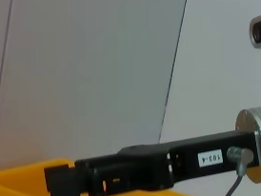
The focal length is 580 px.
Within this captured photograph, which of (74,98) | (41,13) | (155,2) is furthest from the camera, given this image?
(155,2)

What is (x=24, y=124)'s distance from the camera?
595mm

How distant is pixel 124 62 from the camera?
0.755 metres

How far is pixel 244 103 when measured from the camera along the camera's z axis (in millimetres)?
863

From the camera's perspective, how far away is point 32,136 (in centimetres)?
61.1

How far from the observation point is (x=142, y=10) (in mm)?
771

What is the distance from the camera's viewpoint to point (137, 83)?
803mm

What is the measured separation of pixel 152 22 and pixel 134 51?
0.186 ft

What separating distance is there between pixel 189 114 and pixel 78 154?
0.825 feet

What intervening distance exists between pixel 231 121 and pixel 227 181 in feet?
0.306

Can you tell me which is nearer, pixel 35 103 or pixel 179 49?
pixel 35 103

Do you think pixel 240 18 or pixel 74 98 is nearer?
pixel 74 98

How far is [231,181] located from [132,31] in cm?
29.0

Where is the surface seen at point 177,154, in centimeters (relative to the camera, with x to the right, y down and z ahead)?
(3.4, 4.1, 42.1)

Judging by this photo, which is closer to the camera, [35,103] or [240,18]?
[35,103]

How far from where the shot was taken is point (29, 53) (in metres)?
0.578

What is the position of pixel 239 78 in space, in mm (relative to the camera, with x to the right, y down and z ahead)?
(164, -30, 864)

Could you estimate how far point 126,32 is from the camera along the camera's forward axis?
74.3 cm

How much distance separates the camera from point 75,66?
2.145ft

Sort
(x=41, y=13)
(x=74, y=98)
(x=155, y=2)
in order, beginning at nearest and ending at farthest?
1. (x=41, y=13)
2. (x=74, y=98)
3. (x=155, y=2)

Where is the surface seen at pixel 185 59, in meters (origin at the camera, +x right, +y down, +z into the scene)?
(0.085, -0.060, 0.895)

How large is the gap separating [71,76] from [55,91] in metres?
0.030

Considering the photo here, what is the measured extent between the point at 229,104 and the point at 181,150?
46.5 centimetres
